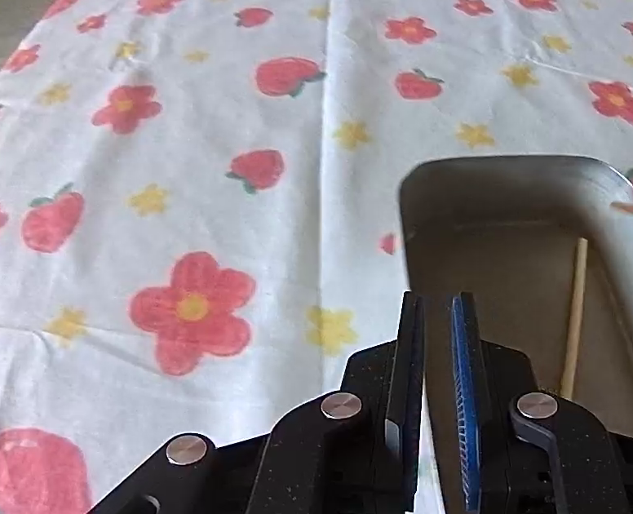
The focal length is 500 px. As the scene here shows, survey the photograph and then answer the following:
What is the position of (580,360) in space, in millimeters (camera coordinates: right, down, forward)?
(128, 56, 224)

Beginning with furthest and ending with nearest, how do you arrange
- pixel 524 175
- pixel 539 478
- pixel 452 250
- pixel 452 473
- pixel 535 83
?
pixel 535 83 → pixel 452 250 → pixel 524 175 → pixel 452 473 → pixel 539 478

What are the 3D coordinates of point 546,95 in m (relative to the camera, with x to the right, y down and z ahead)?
(0.173, -0.122, 0.338)

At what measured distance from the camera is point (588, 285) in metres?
0.245

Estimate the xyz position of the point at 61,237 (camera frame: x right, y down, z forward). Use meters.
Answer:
(-0.165, -0.007, 0.293)

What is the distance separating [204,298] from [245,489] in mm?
192

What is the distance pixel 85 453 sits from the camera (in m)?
0.219

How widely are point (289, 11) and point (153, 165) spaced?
20.6 centimetres

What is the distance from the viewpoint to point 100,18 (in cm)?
44.6

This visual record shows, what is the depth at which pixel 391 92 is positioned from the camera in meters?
0.347

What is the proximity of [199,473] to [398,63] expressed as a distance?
0.355m

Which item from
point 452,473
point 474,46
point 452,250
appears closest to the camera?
point 452,473

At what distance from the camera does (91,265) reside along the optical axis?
0.279m

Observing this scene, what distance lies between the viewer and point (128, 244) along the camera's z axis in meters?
0.286

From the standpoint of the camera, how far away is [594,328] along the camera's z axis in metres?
0.231

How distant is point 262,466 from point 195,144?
28.5 centimetres

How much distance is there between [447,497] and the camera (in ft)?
0.638

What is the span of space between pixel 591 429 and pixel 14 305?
303 millimetres

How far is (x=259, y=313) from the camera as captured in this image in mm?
256

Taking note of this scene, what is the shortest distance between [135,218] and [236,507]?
0.249 metres

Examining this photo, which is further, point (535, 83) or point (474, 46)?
point (474, 46)

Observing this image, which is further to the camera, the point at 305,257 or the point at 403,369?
the point at 305,257
